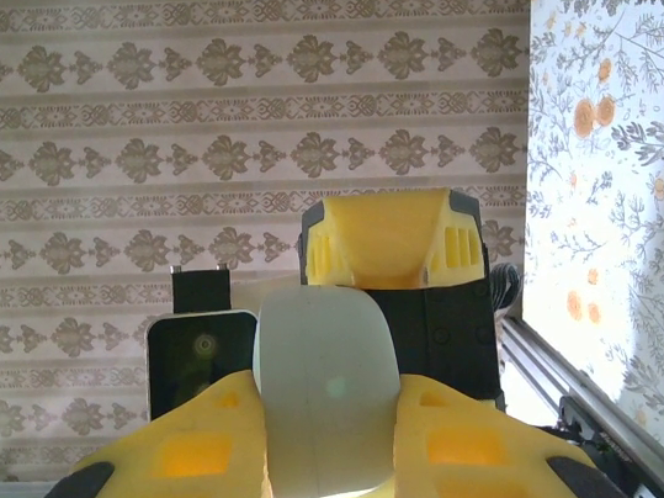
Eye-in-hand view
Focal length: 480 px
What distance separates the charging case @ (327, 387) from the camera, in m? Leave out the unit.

0.088

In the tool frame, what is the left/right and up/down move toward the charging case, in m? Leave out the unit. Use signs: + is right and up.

[-0.001, +0.007]

